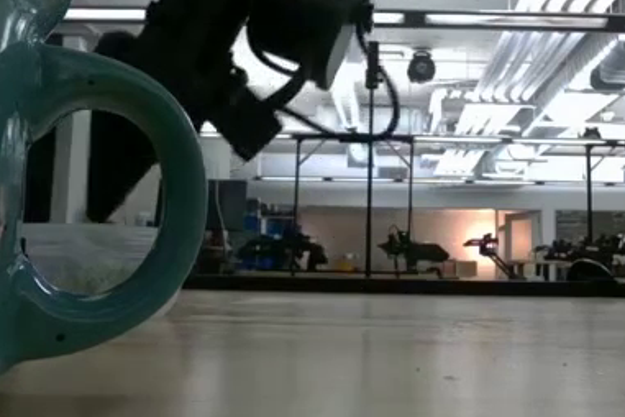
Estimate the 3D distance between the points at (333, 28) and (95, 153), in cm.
17.3
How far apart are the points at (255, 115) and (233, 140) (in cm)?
3.6
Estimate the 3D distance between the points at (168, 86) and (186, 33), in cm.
8.5
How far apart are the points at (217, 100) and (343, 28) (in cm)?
10.1
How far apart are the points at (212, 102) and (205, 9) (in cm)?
6.2
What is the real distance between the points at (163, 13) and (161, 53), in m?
0.084
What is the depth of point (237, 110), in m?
0.370
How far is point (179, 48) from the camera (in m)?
0.353
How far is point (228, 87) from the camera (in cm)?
36.8
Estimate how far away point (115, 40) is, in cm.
28.0
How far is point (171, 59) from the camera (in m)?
0.290
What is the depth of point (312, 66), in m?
0.382
